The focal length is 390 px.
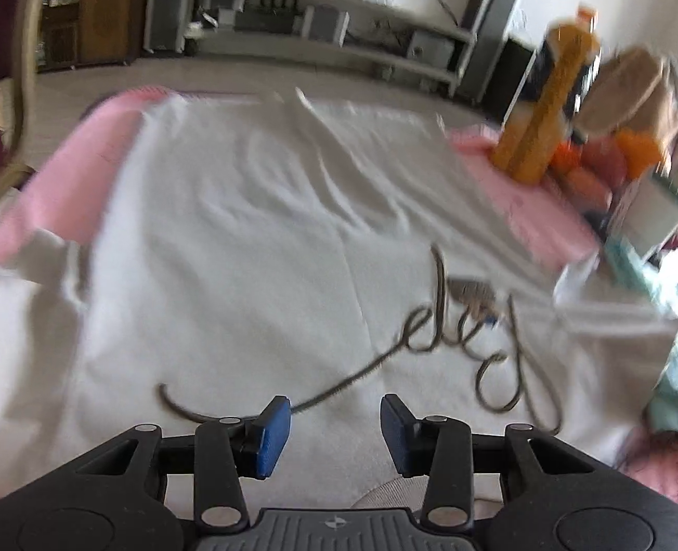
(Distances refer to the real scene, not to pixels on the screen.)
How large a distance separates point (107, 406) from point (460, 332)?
0.224 m

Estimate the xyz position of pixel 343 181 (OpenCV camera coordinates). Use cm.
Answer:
(0.4, -9.1, 37.0)

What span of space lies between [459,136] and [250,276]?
428 mm

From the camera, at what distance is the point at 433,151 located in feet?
1.593

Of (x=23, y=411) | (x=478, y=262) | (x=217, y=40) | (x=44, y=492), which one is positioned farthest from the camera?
(x=217, y=40)

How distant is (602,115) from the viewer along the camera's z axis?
123.3 centimetres

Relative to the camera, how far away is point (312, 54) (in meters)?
2.000

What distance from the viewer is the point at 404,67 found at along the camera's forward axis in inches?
78.55

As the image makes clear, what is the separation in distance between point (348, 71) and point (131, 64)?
1.249m

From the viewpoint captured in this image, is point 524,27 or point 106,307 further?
point 524,27

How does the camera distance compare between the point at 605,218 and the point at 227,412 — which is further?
the point at 605,218

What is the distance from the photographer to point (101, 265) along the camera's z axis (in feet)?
0.718

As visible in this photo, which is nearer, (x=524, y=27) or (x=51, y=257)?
(x=51, y=257)

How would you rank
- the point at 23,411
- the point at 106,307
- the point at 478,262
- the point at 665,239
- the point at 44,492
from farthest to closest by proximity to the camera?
the point at 665,239, the point at 478,262, the point at 106,307, the point at 23,411, the point at 44,492

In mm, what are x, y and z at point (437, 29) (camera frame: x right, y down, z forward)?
(564, -1451, 1890)

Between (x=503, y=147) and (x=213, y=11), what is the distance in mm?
2006

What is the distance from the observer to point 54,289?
0.620 feet

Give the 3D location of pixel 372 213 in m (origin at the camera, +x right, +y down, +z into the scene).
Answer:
(0.029, -0.055, 0.340)

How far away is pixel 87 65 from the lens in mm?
1567

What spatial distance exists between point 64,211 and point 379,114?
407 mm

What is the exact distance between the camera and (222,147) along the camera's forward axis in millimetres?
372

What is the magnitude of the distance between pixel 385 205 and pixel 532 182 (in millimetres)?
282

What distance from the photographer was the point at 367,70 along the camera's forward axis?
2114mm
